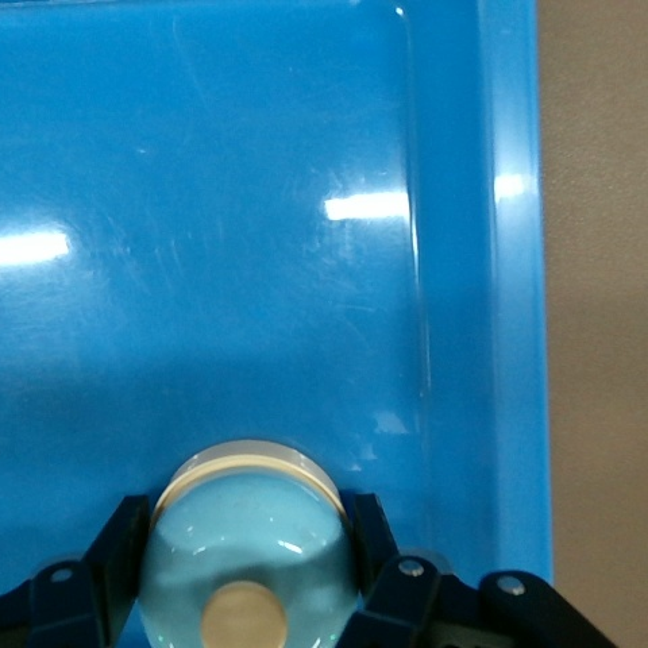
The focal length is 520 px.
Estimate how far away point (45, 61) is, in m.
0.152
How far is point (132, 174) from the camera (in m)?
0.154
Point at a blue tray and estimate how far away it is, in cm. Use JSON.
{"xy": [510, 270], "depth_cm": 12.9}
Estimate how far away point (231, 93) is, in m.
0.153
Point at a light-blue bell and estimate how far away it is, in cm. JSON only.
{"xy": [250, 547], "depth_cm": 12.6}
